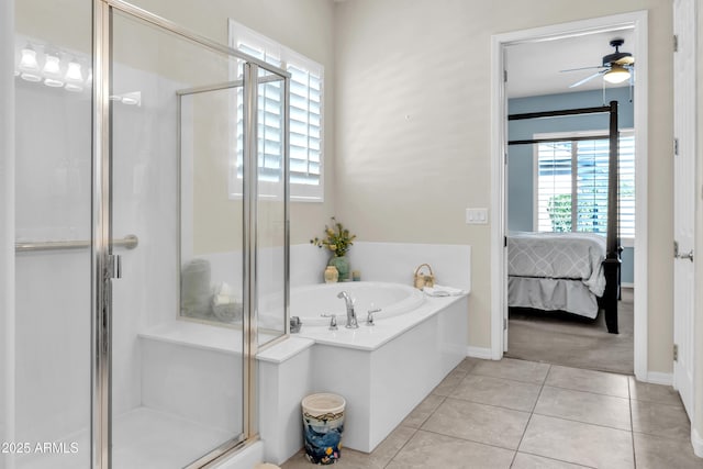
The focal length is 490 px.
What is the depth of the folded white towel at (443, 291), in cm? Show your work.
Edges: (422, 290), (464, 290)
Real size ~ 30.2 cm
Size in the image = 464 - 422 = 42 px
Depth = focal length * real size / size in the image = 490 * 30.2 / 42 = 352.3 cm
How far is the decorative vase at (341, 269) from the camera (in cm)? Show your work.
Edges: (339, 256), (339, 281)
Real size ~ 20.6 cm
Size in the image = 281 - 256 = 25 px
Depth = focal length * real size / size in the image = 490 * 20.6 / 25 = 403.8 cm
